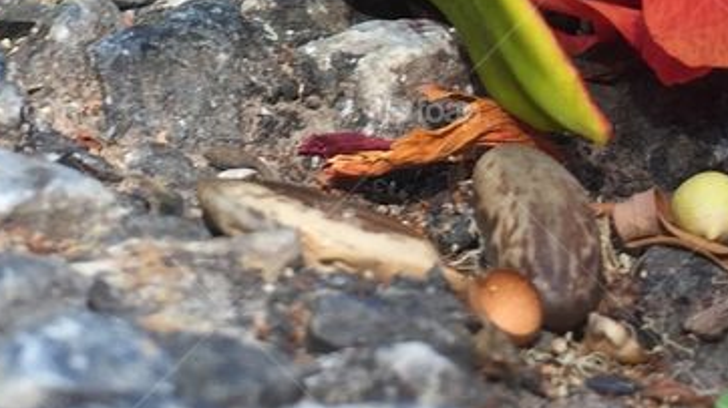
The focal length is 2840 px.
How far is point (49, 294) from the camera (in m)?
0.221
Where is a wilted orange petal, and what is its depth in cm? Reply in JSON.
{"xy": [433, 143], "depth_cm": 24.5}
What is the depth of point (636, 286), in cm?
24.0
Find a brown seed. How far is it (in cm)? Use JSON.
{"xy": [539, 230], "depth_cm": 23.4}
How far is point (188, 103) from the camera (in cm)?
25.9
